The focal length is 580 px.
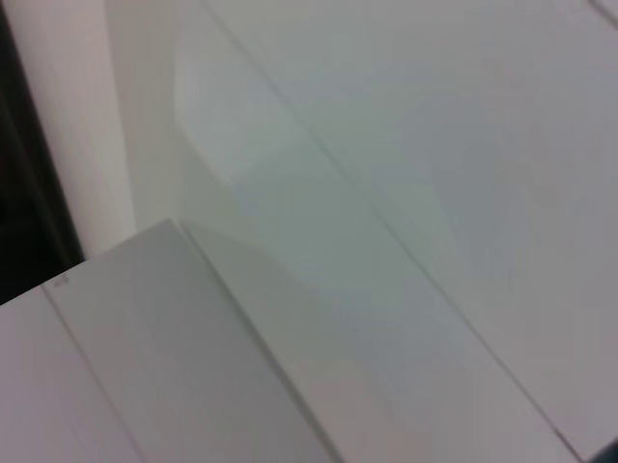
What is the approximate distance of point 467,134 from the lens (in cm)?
53.1

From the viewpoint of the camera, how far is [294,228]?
85.9 cm

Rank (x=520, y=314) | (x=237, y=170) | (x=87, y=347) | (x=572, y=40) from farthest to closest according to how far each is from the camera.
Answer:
1. (x=87, y=347)
2. (x=237, y=170)
3. (x=520, y=314)
4. (x=572, y=40)

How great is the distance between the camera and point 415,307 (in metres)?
0.72

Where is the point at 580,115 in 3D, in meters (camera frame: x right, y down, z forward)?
(0.198, -0.089, 0.442)

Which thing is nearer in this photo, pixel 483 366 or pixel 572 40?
pixel 572 40

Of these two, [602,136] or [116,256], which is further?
[116,256]

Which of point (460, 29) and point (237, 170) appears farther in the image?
point (237, 170)

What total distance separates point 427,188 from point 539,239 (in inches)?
4.97

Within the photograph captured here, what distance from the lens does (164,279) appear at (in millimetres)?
1330

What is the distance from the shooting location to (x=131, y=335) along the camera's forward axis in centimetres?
128.2

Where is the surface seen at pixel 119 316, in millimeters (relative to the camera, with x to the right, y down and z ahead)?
(-431, 184, 1293)

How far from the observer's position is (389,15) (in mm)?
537

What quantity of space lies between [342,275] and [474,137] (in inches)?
13.47

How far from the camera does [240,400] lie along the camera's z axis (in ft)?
4.17

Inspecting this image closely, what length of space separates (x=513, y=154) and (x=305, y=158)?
1.006 ft

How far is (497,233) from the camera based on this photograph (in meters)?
0.56

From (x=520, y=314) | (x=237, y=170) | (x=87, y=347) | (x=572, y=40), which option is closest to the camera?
(x=572, y=40)

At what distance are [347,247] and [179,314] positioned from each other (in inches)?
25.85

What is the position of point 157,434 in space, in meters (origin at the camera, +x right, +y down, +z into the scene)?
(-0.327, 0.418, 1.224)

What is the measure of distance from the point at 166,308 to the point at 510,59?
40.25 inches

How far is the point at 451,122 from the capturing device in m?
0.54

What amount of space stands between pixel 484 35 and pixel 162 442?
1056 millimetres
